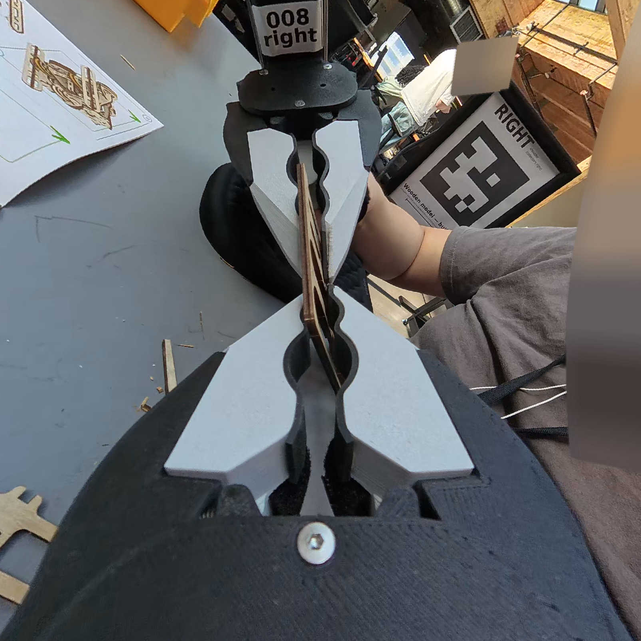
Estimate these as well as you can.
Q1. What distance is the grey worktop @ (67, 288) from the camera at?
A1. 14.0 cm

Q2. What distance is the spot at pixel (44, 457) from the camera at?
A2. 10.8 cm

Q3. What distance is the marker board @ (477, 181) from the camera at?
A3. 66.3 cm

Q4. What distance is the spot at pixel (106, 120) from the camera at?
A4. 20.1 cm

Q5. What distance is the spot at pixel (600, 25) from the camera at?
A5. 448.6 cm

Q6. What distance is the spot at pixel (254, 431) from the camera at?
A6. 7.3 cm

